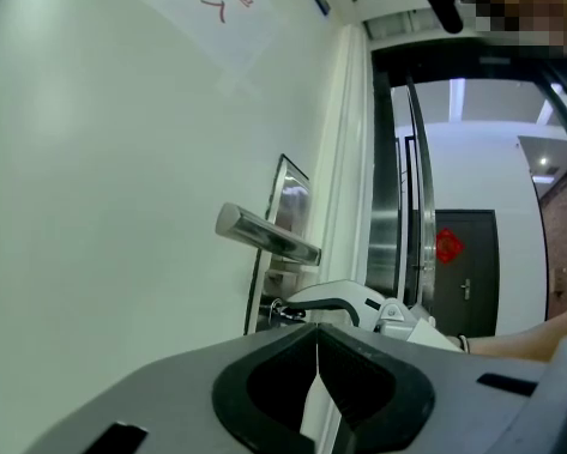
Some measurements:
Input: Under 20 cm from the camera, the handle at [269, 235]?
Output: yes
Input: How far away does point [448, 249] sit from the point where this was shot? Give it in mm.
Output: 1665 mm
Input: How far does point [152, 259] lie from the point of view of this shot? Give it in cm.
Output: 12.8 cm
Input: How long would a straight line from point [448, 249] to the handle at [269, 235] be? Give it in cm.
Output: 255.7 cm
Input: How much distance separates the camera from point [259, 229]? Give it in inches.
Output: 4.8 in
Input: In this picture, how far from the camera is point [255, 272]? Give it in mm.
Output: 204 mm
